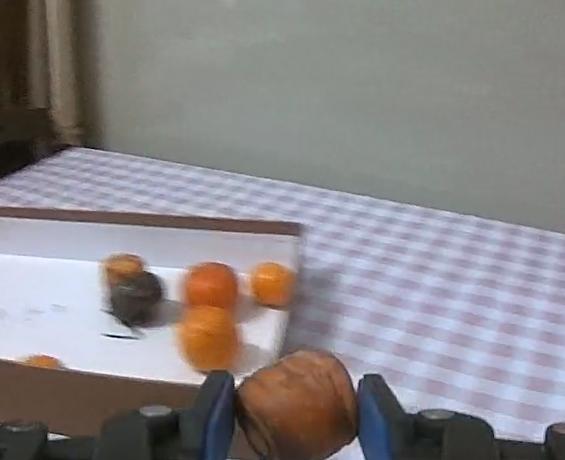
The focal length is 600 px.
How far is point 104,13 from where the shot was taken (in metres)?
0.751

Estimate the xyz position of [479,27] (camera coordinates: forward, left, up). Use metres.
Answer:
(0.529, -0.184, 0.191)

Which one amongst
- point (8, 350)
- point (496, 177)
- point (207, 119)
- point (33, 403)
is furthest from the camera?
point (207, 119)

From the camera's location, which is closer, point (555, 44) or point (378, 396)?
point (378, 396)

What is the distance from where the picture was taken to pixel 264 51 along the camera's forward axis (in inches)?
25.69

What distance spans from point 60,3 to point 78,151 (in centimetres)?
20.1

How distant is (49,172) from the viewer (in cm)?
69.7

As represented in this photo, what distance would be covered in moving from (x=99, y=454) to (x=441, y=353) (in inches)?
12.07

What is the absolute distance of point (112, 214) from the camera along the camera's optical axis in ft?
1.482

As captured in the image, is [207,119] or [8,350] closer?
[8,350]

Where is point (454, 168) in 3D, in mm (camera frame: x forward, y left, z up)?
(587, -170, 62)

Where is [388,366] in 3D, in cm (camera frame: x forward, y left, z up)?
(34.6, -6.2, -7.9)

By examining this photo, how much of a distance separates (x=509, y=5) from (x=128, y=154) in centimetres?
52.1

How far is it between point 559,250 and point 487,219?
0.085 metres

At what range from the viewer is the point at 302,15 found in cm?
61.6

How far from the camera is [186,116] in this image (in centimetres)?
73.4

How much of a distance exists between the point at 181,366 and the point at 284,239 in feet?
0.429

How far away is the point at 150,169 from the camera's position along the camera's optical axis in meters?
0.698

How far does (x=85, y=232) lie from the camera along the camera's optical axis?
0.455 meters

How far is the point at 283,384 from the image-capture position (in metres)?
0.122

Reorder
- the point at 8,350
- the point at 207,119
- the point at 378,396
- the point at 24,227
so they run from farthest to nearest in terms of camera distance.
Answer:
the point at 207,119, the point at 24,227, the point at 8,350, the point at 378,396

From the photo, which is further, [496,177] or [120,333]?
[496,177]
